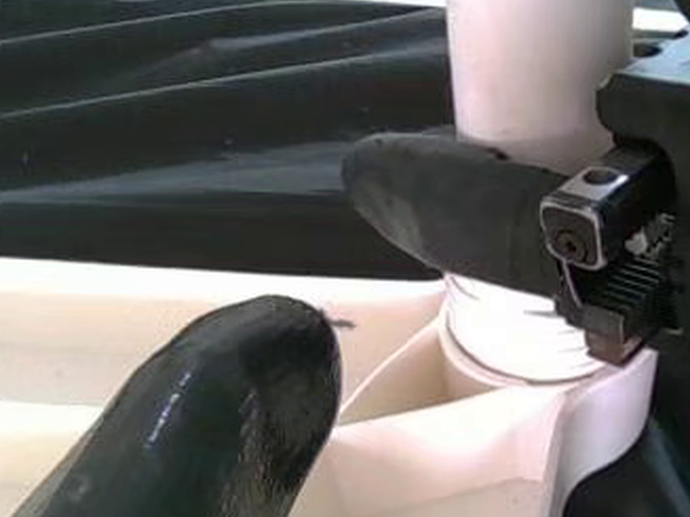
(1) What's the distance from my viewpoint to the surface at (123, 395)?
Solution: Around 0.078 metres.
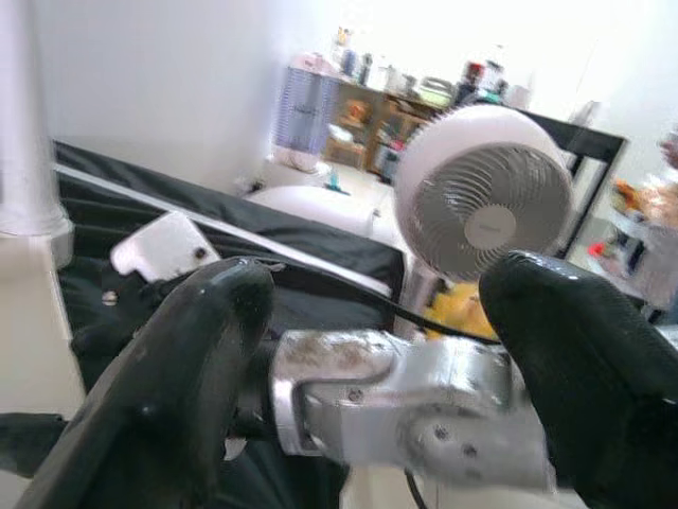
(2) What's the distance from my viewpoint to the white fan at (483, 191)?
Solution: Around 0.538 metres.
